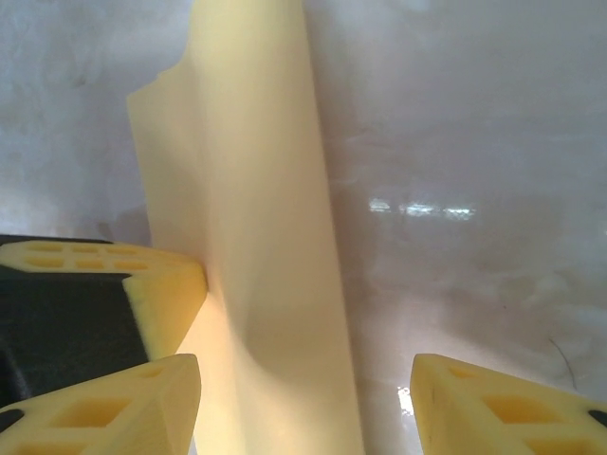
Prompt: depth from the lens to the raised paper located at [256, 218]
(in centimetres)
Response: ~12.8 cm

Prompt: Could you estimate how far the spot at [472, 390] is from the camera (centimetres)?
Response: ~7.1 cm

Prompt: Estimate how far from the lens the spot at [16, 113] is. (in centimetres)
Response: ~19.8 cm

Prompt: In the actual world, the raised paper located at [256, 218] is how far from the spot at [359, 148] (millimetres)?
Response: ~42 mm

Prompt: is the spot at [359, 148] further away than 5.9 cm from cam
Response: yep

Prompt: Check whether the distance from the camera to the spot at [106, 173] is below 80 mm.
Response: nope

